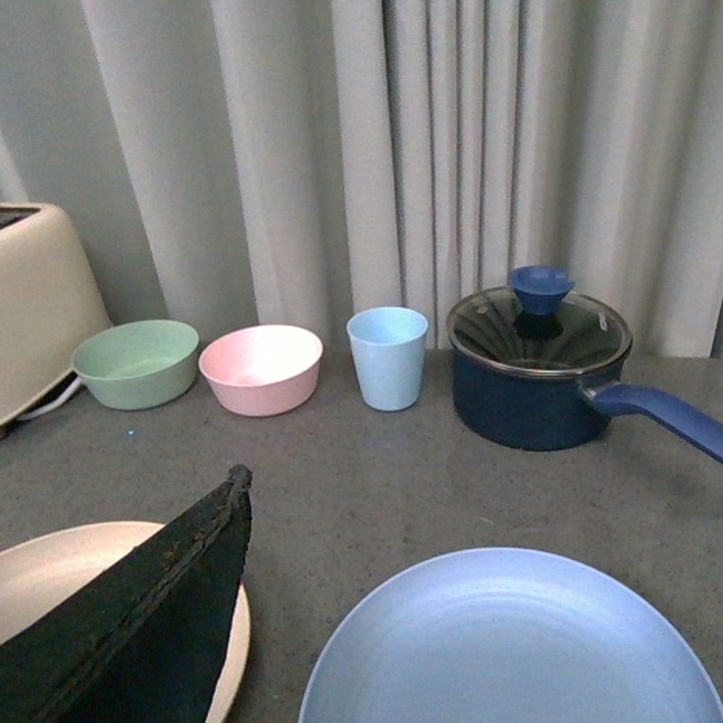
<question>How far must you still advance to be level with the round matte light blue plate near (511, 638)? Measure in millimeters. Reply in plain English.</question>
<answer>The approach-axis offset between the TCP and the round matte light blue plate near (511, 638) is 167 millimeters.</answer>
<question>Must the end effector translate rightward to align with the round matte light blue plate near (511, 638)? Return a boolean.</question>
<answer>true</answer>
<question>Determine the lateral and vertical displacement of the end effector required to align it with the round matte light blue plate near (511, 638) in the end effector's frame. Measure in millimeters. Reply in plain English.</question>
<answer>To center the round matte light blue plate near (511, 638) on the tool axis, the gripper moves 29 millimeters right and 272 millimeters down.</answer>
